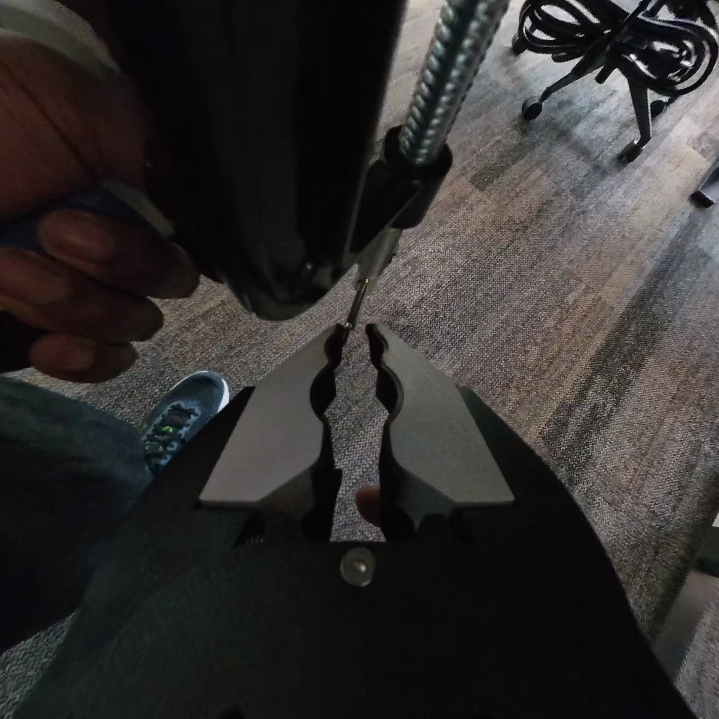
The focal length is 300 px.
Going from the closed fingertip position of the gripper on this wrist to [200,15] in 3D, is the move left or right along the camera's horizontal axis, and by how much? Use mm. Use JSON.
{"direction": "left", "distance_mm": 16}

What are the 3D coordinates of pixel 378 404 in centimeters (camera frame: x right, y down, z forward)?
(4.3, 10.4, 69.4)

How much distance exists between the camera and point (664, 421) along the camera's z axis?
31.99 inches

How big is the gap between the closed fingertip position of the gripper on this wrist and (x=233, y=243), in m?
0.101

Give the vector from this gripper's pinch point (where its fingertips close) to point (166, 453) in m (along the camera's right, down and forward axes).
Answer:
(-0.319, 0.170, 0.346)

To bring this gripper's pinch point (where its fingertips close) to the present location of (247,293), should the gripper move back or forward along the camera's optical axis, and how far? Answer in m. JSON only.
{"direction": "back", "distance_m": 0.087}

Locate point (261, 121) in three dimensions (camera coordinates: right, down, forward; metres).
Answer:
(-0.013, -0.032, 0.041)

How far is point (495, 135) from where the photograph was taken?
1058mm

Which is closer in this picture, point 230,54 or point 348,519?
point 230,54

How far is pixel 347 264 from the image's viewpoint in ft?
0.270

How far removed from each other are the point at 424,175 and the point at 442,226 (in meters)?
0.900

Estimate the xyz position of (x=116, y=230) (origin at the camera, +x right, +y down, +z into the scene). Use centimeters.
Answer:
(-6.9, -3.7, 8.5)

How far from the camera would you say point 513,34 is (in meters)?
1.280

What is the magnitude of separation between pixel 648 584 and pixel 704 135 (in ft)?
5.892

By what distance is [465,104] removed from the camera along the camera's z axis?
108.0cm

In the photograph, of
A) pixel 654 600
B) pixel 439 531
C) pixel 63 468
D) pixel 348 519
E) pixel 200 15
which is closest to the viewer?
pixel 200 15

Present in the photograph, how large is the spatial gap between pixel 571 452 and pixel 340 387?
58.8 cm

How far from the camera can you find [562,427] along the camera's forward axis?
0.755 meters

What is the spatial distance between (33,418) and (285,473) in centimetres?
23.8

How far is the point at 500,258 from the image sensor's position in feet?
2.920

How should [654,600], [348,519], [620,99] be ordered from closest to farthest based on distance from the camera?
[348,519] < [654,600] < [620,99]

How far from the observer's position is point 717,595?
2.253 feet

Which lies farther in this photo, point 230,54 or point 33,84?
point 33,84

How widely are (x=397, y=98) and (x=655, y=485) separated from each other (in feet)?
4.513

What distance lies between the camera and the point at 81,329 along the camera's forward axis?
9.3 cm

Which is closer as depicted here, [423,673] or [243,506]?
[423,673]

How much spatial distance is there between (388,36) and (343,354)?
2.231ft
